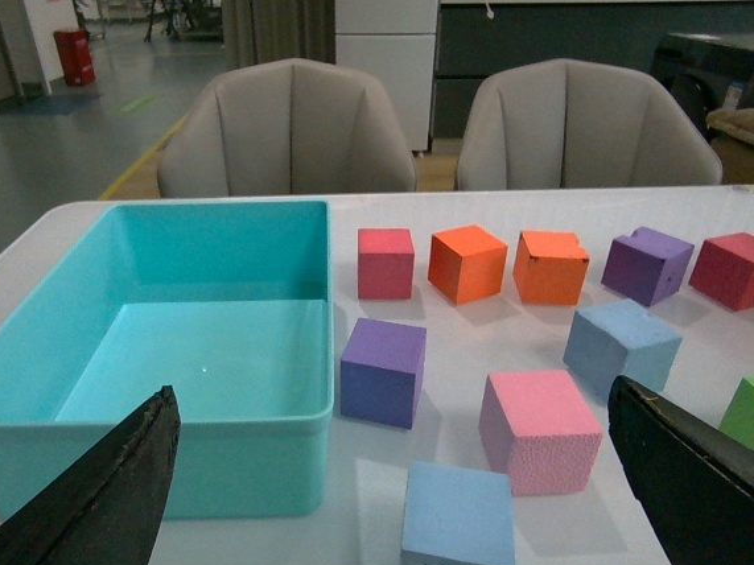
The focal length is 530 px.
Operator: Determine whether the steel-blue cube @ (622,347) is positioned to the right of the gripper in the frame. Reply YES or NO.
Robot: YES
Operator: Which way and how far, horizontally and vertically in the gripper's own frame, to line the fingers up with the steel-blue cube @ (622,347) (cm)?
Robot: To center the steel-blue cube @ (622,347) on the tool axis, the gripper moves 22.1 cm right and 18.9 cm down.
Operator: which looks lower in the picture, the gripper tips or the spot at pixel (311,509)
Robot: In the picture, the spot at pixel (311,509) appears lower than the gripper tips.
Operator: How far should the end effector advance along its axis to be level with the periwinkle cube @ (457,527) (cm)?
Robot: To be level with the periwinkle cube @ (457,527), the gripper must still advance 9.7 cm.
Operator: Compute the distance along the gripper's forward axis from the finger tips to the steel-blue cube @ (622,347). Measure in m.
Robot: Measured along the approach axis, the fingertips are short of the steel-blue cube @ (622,347) by 0.250 m.
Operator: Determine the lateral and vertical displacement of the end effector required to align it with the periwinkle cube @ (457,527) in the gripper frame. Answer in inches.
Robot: The in-plane displacement from the gripper axis to the periwinkle cube @ (457,527) amounts to 2.3 in right and 7.5 in down.
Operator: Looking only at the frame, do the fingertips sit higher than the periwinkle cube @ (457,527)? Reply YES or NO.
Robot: YES.
